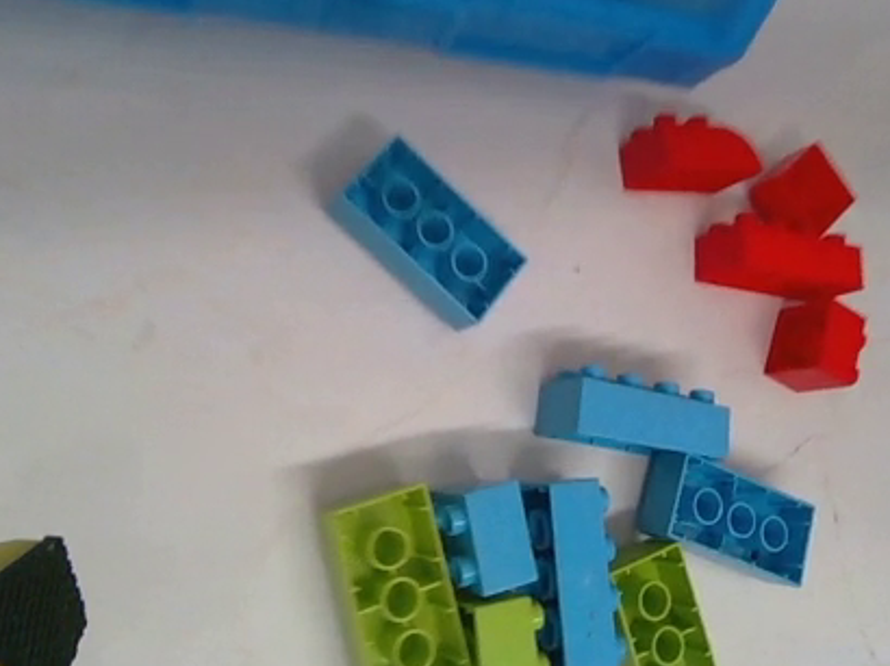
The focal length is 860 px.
Advancing 20 centimetres: do the gripper fingertips pass the light blue block located at (x=587, y=406)? yes
To put the studs-up lime brick located at (x=393, y=573) where the light blue block located at (x=587, y=406) is, should it go right or left in the photo? right
Is advancing the gripper 30 centimetres enough to take its fingertips past the studs-up lime brick located at (x=393, y=573)? yes
